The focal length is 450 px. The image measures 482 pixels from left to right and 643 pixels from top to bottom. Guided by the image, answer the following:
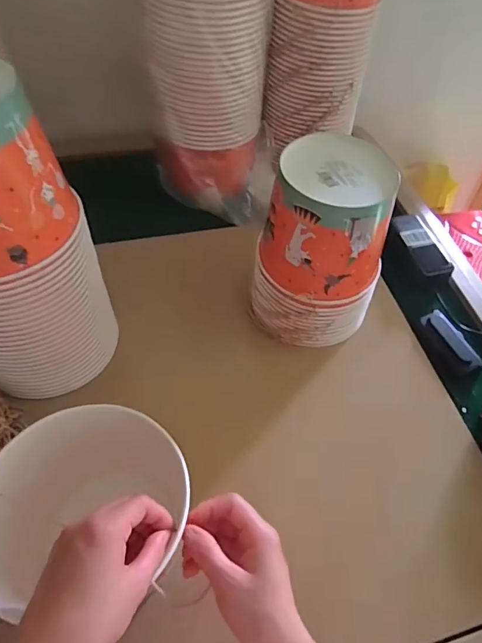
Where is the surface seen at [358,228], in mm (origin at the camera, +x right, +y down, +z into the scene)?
(123, -98, 463)

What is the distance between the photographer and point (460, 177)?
1333 millimetres

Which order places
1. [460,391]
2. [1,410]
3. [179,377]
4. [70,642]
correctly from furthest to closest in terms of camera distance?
[179,377], [460,391], [1,410], [70,642]

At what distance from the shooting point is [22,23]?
67.9cm

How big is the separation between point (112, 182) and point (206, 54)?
31.1 cm

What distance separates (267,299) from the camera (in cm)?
58.8

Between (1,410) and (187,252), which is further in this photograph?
(187,252)

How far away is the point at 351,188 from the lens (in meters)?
0.469

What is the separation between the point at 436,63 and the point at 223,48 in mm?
971

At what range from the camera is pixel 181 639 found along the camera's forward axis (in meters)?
0.438

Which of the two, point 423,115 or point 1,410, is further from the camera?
point 423,115

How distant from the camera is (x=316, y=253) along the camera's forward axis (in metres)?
0.485

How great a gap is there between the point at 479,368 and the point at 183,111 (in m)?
0.524

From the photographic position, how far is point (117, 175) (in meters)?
0.789

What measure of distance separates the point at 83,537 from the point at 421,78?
1.446 meters

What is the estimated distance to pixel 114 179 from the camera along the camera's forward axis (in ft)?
2.591

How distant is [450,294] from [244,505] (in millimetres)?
477

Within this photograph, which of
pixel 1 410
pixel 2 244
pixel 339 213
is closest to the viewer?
pixel 2 244

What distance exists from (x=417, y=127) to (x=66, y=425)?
136.5 centimetres

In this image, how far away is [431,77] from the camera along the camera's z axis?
126.3 cm

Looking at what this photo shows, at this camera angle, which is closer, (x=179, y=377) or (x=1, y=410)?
(x=1, y=410)

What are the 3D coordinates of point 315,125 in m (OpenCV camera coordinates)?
(0.118, -0.311, 0.700)

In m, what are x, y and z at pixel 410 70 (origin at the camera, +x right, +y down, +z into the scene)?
(0.504, -0.744, 1.287)
